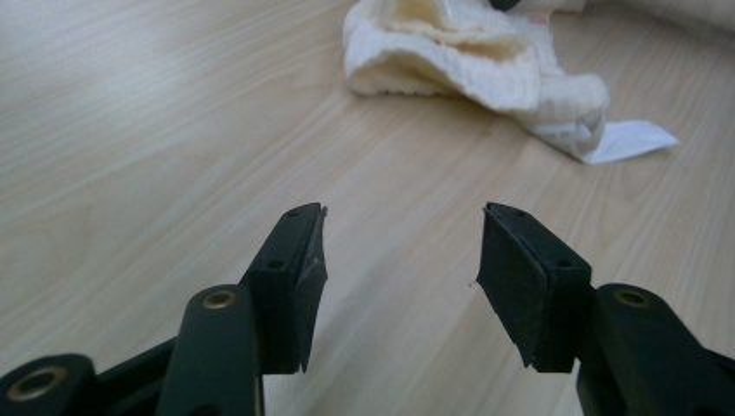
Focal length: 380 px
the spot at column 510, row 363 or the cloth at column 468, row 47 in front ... The spot at column 510, row 363.
